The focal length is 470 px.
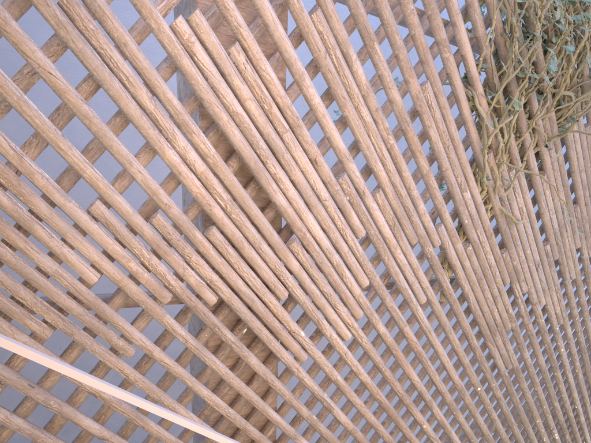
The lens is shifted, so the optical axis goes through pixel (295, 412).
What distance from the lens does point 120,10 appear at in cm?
213

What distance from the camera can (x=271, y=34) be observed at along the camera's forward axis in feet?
3.60

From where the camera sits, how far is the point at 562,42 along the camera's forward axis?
1470 millimetres

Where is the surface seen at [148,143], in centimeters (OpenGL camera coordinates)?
(-33, 60, -107)

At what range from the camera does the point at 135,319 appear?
3.92ft

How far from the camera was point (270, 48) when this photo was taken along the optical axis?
3.88ft

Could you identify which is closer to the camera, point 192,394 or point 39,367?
point 192,394

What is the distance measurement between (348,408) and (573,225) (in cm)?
137

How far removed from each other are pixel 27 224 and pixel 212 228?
0.40 metres

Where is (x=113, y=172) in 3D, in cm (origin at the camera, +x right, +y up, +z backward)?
(-90, 118, -234)

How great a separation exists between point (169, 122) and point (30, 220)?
1.19ft

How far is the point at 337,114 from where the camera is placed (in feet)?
4.71

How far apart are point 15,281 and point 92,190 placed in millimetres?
1651

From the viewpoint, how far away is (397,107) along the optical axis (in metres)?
1.36

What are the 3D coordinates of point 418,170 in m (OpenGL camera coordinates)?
(0.39, 0.77, -1.50)

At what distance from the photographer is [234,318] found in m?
1.37

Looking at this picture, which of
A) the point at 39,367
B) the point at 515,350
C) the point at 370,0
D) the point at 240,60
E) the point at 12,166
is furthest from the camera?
the point at 39,367

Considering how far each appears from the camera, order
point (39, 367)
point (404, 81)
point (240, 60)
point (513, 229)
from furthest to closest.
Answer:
point (39, 367) → point (513, 229) → point (404, 81) → point (240, 60)

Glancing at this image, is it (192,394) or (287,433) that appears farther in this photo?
(287,433)

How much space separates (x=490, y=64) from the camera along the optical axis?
1.50 m

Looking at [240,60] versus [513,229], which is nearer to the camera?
[240,60]

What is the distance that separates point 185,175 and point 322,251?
0.46 metres

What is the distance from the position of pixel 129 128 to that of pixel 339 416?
1819 mm
